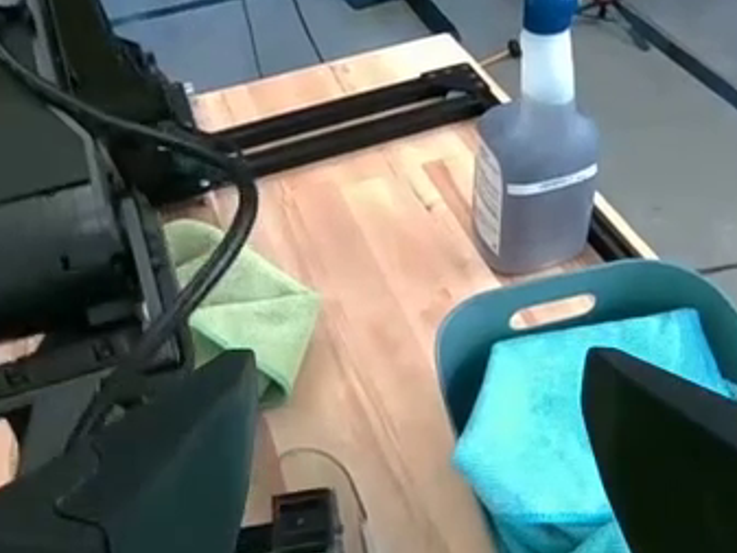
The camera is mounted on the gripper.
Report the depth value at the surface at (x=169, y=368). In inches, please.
10.5 in.

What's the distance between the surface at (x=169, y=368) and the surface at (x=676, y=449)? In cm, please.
21.6 cm.

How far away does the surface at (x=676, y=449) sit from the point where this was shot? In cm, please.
8.0 cm.

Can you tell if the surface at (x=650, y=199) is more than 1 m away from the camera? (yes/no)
Yes.

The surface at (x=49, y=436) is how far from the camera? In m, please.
0.233 m.

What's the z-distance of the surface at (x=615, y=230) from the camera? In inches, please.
25.0 in.

